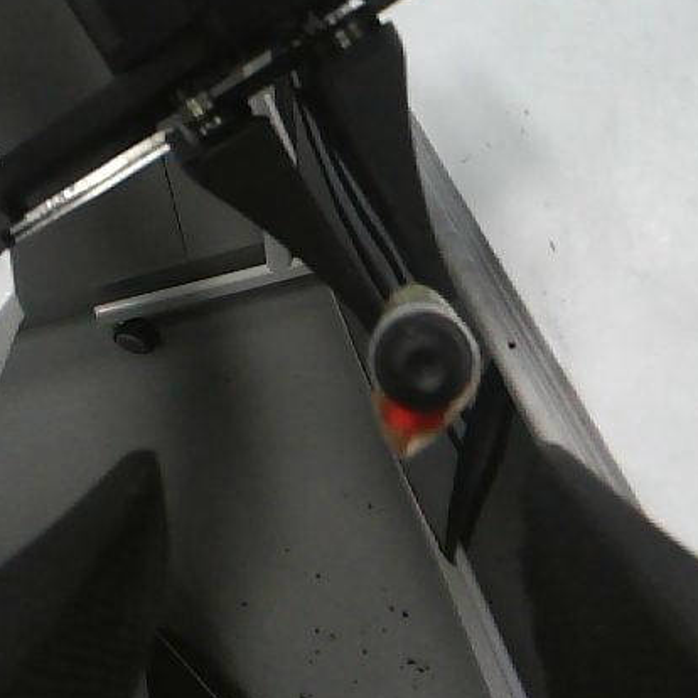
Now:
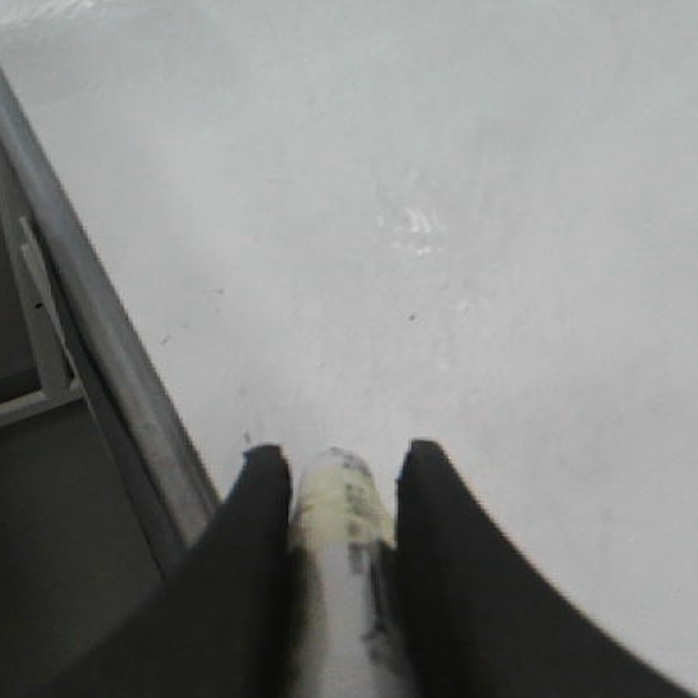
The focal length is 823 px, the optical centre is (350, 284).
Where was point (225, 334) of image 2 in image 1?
[531, 151]
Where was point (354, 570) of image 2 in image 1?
moved
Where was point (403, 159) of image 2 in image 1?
out of view
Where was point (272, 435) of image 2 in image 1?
[580, 243]
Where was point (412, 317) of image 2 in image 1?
out of view
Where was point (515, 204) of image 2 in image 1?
out of view
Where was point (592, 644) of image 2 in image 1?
on the gripper
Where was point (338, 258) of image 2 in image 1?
[664, 73]
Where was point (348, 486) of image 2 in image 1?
moved
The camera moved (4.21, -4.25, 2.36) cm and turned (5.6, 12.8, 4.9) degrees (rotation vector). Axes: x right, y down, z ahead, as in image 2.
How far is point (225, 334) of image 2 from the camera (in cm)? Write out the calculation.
Same point in image 1: (531, 151)
Lens distortion: small
With the camera's turn undone = (531, 151) rotated by (-5.6, -12.8, -4.9) degrees = (335, 228)
Shift in x = 335 − 225 = 110 px
Pixels from centre = 335 − 350 = -15 px
Depth = (focal length × move right − pixels from centre × move ahead) / shift = (823 × 4.21 − (-15) × 2.36) / 110 = (3464.83 − (-35.4)) / 110 = 3500.23 / 110 = 31.8 cm
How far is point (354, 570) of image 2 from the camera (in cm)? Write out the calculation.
Same point in image 1: it moved, so can't triangulate
Depth ≈ 8.6 cm
